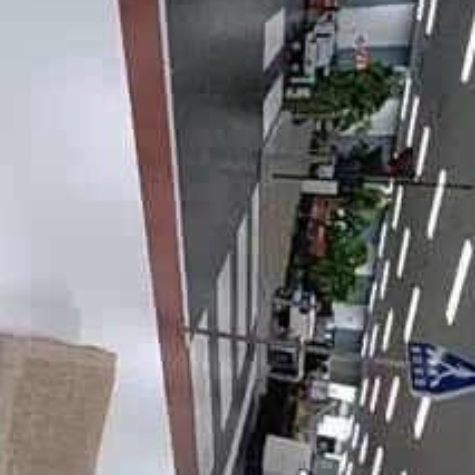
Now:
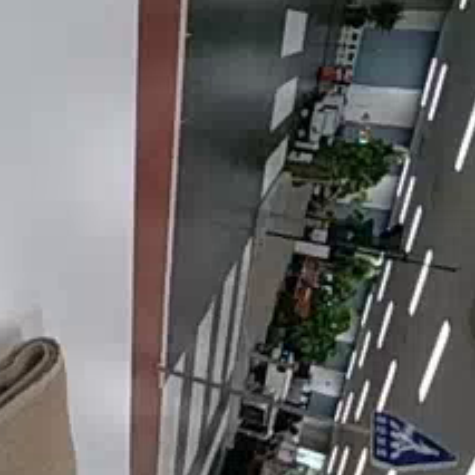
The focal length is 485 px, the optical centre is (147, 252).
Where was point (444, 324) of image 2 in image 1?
[466, 243]
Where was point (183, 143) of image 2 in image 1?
[177, 93]
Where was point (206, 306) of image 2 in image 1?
[222, 260]
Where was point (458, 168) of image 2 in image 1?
[464, 80]
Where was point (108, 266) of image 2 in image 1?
[117, 232]
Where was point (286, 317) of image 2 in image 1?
[302, 259]
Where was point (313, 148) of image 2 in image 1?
[309, 82]
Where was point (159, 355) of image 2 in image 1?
[182, 316]
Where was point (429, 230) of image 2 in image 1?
[439, 150]
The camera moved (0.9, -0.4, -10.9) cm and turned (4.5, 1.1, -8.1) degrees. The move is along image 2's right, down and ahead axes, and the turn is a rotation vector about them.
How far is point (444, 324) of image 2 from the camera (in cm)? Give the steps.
Same point in image 1: (466, 243)
Lens distortion: small
With the camera's turn undone = (466, 243) rotated by (-4.5, -1.1, 8.1) degrees = (450, 325)
Shift in x = 450 − 444 = 6 px, too small to triangulate
Depth by eye ≈ 648.3 cm
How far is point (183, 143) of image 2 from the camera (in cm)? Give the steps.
Same point in image 1: (177, 93)
Lens distortion: small
With the camera's turn undone = (177, 93) rotated by (-4.5, -1.1, 8.1) degrees = (186, 139)
Shift in y = 139 − 143 = -4 px, too small to triangulate
Depth by eye ≈ 339.5 cm
